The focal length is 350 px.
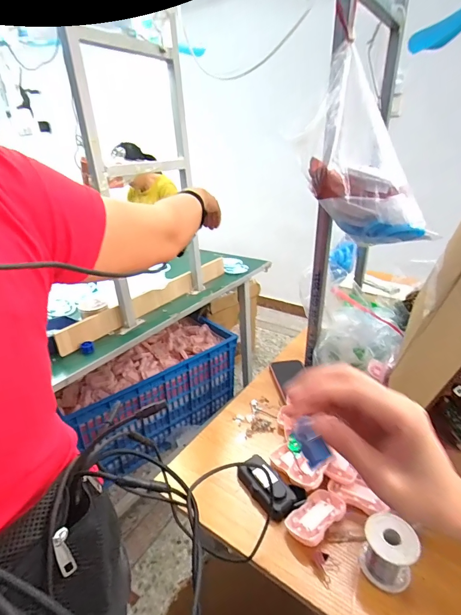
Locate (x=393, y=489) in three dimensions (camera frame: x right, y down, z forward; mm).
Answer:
(102, 114, 218)

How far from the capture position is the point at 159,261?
479 millimetres

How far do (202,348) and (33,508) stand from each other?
1282 mm

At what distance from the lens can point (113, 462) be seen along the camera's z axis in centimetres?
140.0

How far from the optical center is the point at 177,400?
1526mm

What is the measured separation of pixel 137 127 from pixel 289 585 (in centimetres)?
206.0

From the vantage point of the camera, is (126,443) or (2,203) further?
(126,443)

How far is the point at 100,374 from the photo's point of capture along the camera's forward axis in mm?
1415

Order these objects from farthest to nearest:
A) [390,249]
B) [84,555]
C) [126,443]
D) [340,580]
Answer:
1. [126,443]
2. [390,249]
3. [340,580]
4. [84,555]

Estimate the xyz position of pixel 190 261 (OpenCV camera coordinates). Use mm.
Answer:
(-146, -166, 1265)

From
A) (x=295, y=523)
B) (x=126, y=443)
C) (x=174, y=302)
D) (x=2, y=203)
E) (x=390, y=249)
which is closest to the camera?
(x=2, y=203)

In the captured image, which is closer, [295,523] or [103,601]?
[103,601]

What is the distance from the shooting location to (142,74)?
5.749 ft

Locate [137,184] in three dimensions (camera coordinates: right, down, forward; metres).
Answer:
(-0.527, -0.697, 1.973)

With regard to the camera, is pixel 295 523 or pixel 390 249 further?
pixel 390 249

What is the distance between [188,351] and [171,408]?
10.11 inches

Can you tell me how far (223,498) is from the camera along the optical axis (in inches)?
21.93

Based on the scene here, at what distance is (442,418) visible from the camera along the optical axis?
0.577m

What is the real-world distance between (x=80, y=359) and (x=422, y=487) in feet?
2.949

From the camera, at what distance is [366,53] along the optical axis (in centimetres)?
80.2

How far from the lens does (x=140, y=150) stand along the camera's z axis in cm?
195.7

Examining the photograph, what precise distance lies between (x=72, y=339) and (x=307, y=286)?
623mm

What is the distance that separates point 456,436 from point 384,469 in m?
0.450
